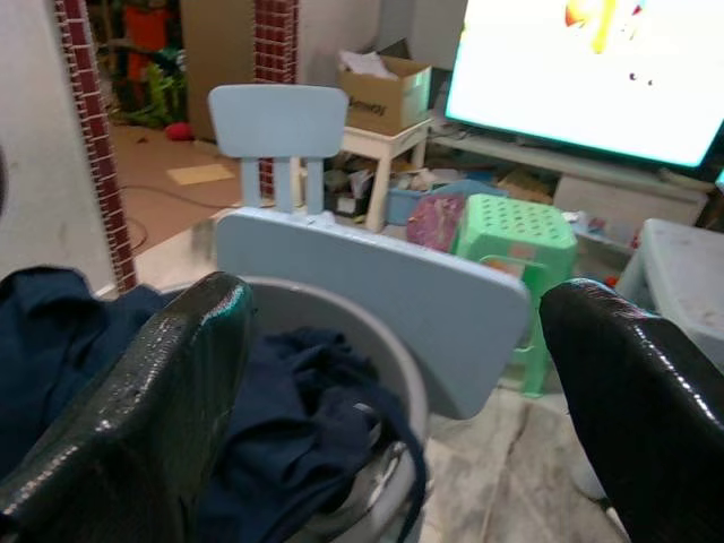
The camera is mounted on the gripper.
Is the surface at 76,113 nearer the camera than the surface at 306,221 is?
no
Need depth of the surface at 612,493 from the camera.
approx. 3.1 in
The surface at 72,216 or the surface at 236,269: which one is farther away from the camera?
the surface at 72,216
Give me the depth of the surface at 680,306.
approx. 32.8 in
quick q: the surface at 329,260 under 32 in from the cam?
yes
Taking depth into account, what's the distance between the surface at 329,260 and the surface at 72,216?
approx. 36.7 in
